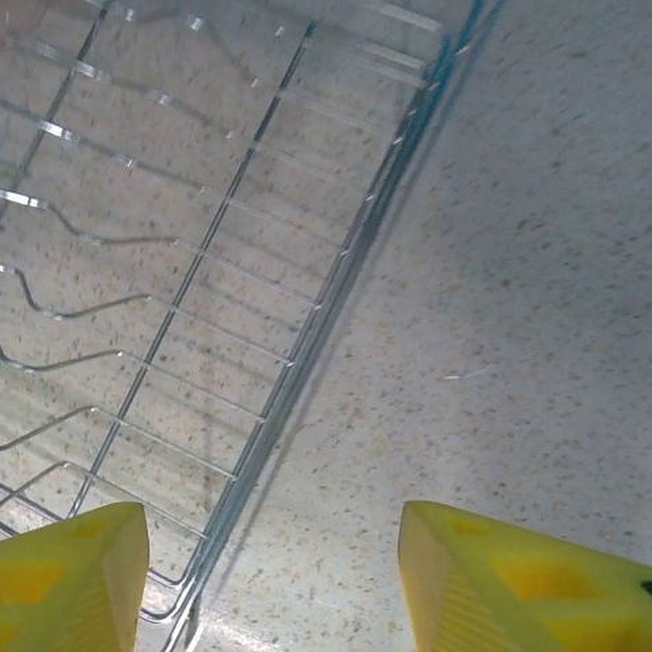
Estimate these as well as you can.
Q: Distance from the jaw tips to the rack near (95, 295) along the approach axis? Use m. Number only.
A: 0.204
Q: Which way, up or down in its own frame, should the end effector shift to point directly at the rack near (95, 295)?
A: down
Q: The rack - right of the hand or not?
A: no
